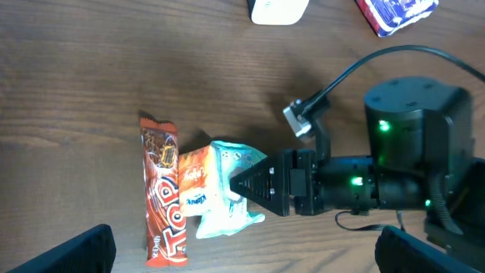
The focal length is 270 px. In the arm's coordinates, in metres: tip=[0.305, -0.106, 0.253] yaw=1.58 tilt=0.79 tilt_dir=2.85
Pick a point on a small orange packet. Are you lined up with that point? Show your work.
Small orange packet: pixel (200, 195)
Where the gripper would land if lowered straight down: (183, 230)
Offset right in the image ≈ 0.013 m
Offset up in the image ≈ 0.038 m
Image right, in the arm's axes = (cos(yaw), sin(yaw)) = (cos(1.58), sin(1.58)) = (-0.009, 1.000)
Image up, in the arm's axes = (-sin(yaw), cos(yaw)) = (-1.000, -0.009)
Move = offset right * image right + offset up * image up = 0.013 * (-0.009, 1.000) + 0.038 * (-1.000, -0.009) = (-0.038, 0.013) m
Goal = tip + move = (0.305, -0.106) + (-0.038, 0.013) = (0.267, -0.093) m
Distance to move = sqrt((-0.038)^2 + 0.013^2) = 0.040 m
Lined up (within 0.02 m)? 0.040 >= 0.02, so no
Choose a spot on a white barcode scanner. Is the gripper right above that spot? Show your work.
White barcode scanner: pixel (276, 9)
Where the gripper would land if lowered straight down: (183, 230)
Offset right in the image ≈ 0.116 m
Offset up in the image ≈ 0.329 m
Image right, in the arm's axes = (cos(yaw), sin(yaw)) = (cos(1.58), sin(1.58)) = (-0.009, 1.000)
Image up, in the arm's axes = (-sin(yaw), cos(yaw)) = (-1.000, -0.009)
Move = offset right * image right + offset up * image up = 0.116 * (-0.009, 1.000) + 0.329 * (-1.000, -0.009) = (-0.330, 0.113) m
Goal = tip + move = (0.305, -0.106) + (-0.330, 0.113) = (-0.025, 0.007) m
Distance to move = sqrt((-0.330)^2 + 0.113^2) = 0.349 m
Lined up (within 0.02 m)? 0.349 >= 0.02, so no
